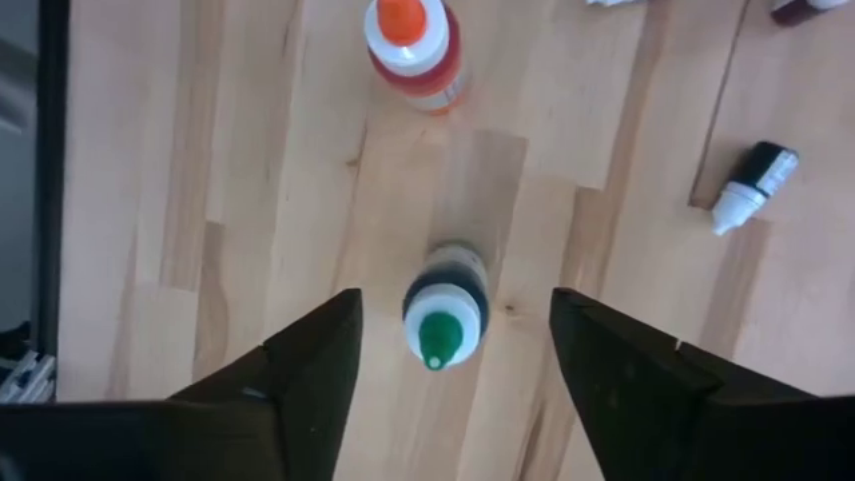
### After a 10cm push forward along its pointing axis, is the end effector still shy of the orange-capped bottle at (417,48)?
no

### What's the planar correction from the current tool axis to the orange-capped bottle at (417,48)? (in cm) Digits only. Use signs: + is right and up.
-1.3, 6.4

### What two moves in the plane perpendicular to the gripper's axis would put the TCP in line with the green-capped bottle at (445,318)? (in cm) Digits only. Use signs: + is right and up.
-0.3, -2.2

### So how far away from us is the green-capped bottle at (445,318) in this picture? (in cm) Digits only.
14.9

